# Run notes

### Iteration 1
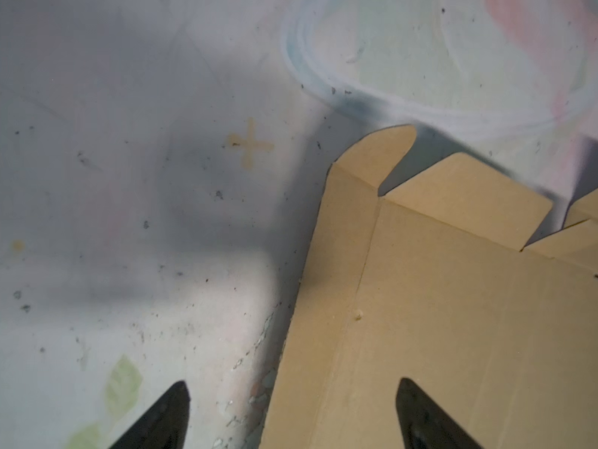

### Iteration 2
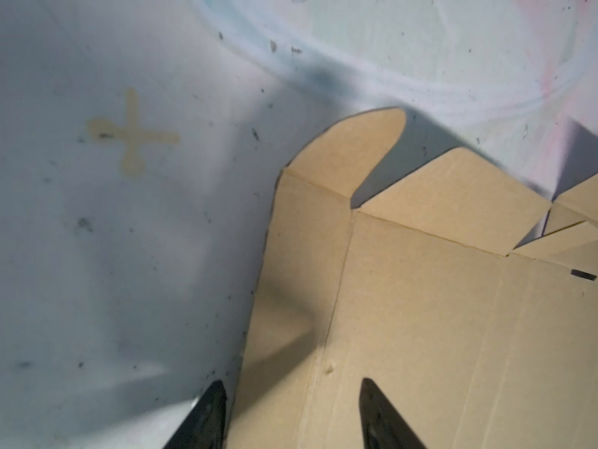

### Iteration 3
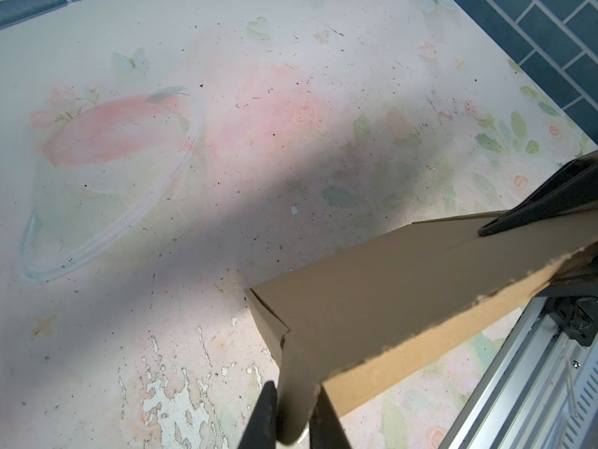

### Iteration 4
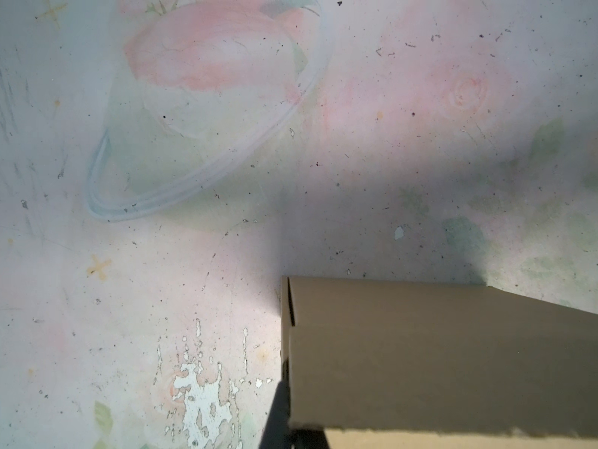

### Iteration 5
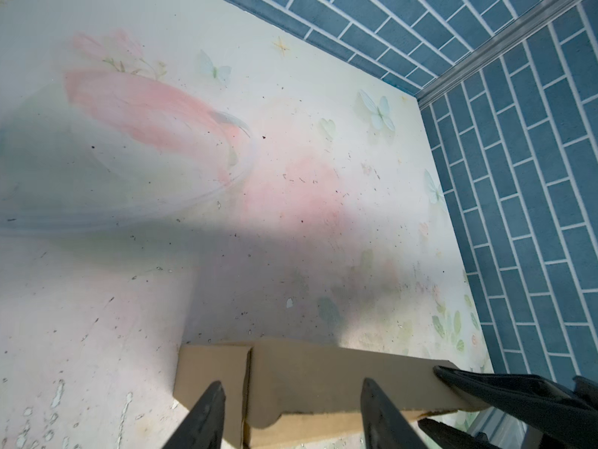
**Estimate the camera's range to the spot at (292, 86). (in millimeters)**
421 mm.

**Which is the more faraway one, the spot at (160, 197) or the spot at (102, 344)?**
The spot at (160, 197).

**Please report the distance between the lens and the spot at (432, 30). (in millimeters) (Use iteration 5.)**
573 mm.

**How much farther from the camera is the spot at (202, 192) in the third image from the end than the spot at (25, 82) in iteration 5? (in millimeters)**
101 mm.

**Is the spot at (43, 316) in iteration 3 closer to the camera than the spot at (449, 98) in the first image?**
No.

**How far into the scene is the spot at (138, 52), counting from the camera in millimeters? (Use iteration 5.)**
281 mm.

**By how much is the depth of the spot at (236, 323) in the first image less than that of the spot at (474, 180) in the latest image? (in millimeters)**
551 mm.

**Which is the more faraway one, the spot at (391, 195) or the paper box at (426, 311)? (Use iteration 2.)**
The paper box at (426, 311).

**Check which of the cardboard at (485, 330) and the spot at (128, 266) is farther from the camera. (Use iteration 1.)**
The cardboard at (485, 330).

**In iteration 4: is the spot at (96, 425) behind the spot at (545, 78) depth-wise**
No.

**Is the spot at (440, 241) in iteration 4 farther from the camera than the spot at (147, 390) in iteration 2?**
Yes.

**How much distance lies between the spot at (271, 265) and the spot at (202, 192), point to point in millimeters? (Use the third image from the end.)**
121 mm.

